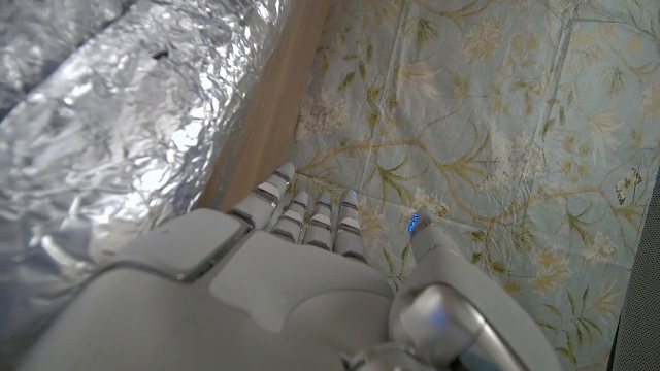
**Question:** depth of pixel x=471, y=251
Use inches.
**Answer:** 20.0

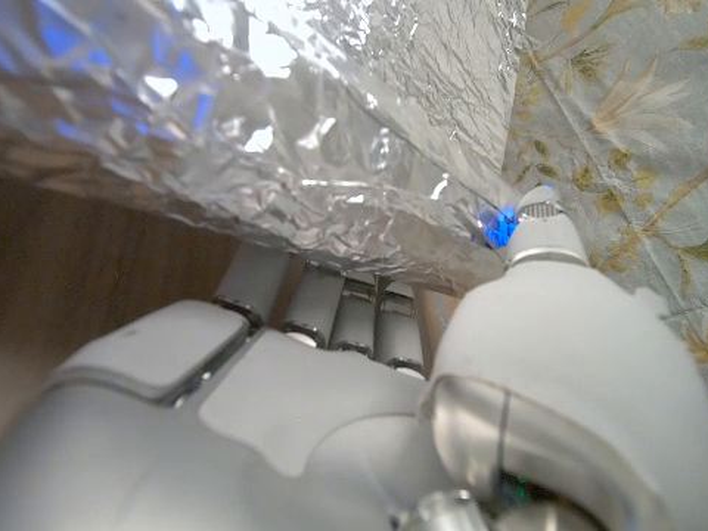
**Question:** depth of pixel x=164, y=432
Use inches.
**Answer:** 2.1

